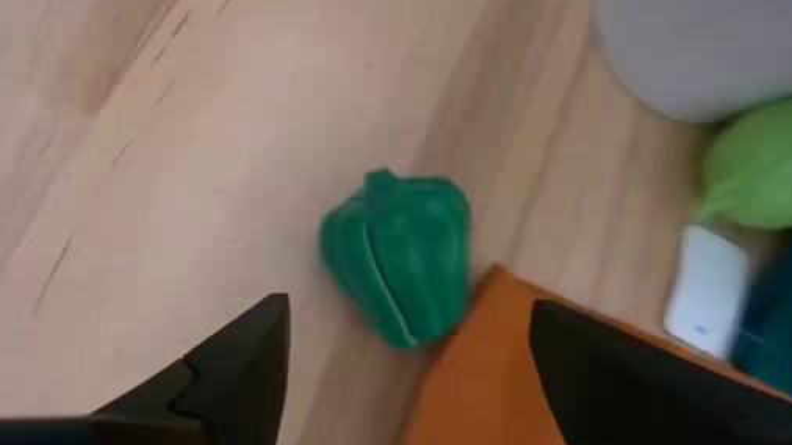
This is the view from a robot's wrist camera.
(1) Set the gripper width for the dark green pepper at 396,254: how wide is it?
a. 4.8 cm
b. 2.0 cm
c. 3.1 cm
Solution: a.
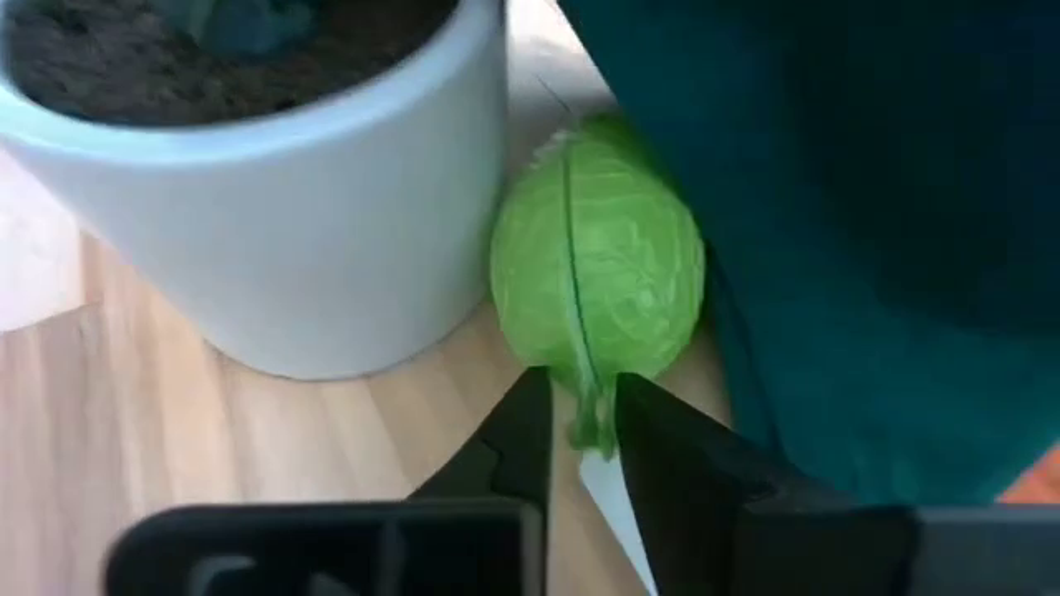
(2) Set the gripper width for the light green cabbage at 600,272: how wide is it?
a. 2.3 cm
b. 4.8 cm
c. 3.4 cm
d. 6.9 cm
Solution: b.
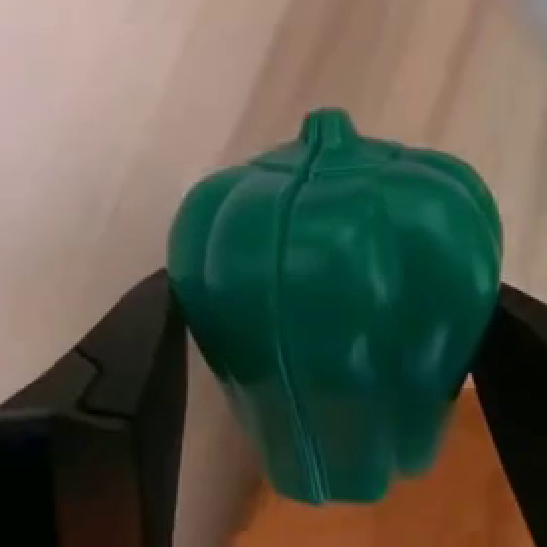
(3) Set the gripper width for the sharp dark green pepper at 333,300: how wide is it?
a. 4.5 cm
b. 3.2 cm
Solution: a.
